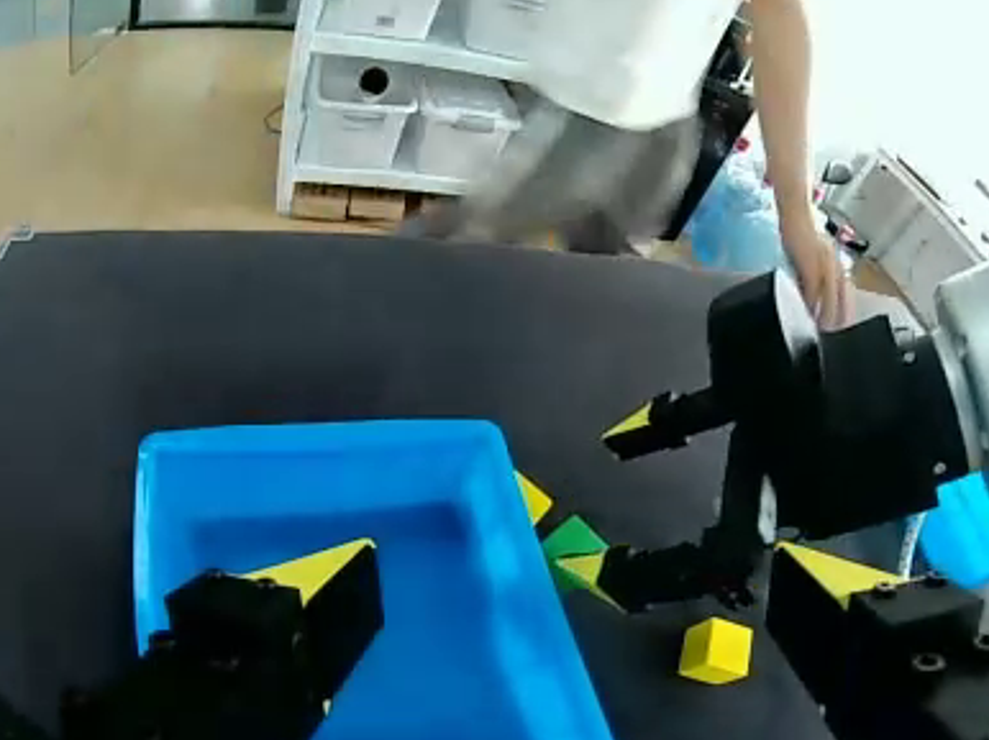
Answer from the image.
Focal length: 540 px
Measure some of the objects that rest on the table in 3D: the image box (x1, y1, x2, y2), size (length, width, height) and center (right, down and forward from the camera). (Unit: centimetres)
- yellow cube: [679, 617, 753, 684], [3.7, 3.3, 2.7], [11.9, 16.6, 26.1] cm

